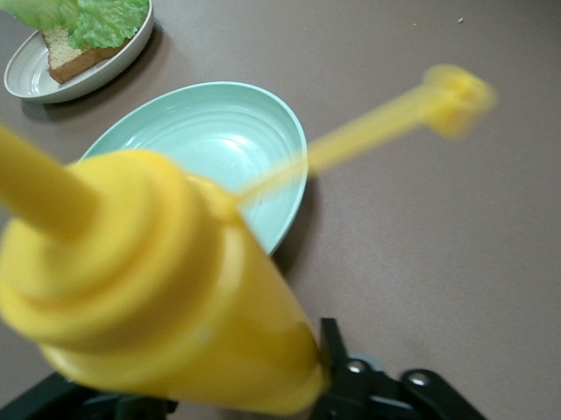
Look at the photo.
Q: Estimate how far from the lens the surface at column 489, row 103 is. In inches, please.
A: Approximately 9.0 in.
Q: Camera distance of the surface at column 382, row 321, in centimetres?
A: I'd say 17.9 cm.
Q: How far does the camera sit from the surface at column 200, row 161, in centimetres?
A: It's 27.0 cm away.
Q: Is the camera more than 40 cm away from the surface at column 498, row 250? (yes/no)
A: no
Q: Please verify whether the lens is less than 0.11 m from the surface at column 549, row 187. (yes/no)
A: no
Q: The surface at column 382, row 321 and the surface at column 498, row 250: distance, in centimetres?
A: Looks like 7.3 cm.
